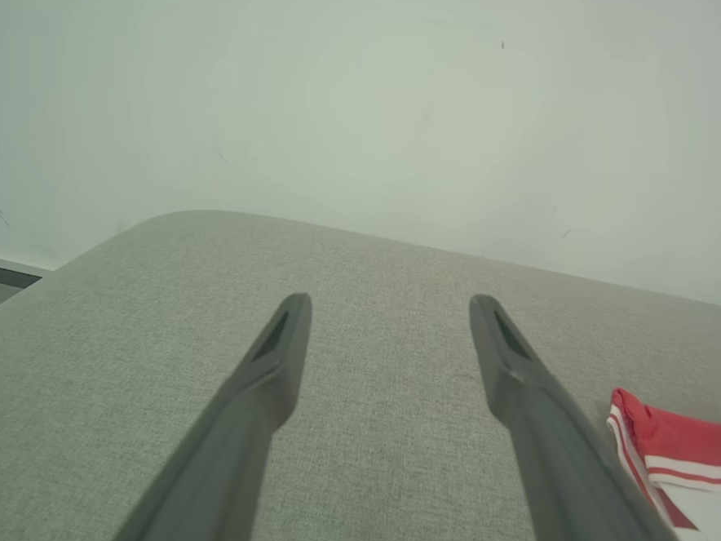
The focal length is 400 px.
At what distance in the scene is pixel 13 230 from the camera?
2.649 ft

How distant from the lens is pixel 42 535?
0.553 feet

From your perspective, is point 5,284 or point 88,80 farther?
point 5,284

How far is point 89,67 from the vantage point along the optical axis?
646 millimetres

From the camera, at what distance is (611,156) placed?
587 millimetres

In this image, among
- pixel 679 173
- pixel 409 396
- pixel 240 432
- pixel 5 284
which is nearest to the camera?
pixel 240 432

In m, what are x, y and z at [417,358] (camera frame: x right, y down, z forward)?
(0.043, 0.066, 0.290)

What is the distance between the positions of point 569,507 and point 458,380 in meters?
0.224

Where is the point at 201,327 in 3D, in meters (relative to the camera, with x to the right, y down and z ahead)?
(-0.120, 0.044, 0.301)

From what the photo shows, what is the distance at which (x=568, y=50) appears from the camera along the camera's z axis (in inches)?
21.31

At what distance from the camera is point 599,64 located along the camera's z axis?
541 millimetres

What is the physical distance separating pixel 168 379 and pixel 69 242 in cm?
72.0

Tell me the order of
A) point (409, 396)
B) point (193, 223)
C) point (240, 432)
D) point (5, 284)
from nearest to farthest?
1. point (240, 432)
2. point (409, 396)
3. point (193, 223)
4. point (5, 284)

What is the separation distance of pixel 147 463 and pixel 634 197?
0.716 meters

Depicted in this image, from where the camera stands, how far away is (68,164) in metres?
0.724

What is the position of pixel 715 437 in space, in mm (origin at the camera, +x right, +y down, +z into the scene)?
(243, 114, 242)

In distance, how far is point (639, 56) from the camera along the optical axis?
52.9cm

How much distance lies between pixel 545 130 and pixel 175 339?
573 millimetres

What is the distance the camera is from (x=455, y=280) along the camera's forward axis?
409 mm

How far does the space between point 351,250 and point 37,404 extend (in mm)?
301

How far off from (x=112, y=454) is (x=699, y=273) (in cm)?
84.4

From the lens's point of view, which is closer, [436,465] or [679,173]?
[436,465]

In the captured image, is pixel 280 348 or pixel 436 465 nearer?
pixel 280 348
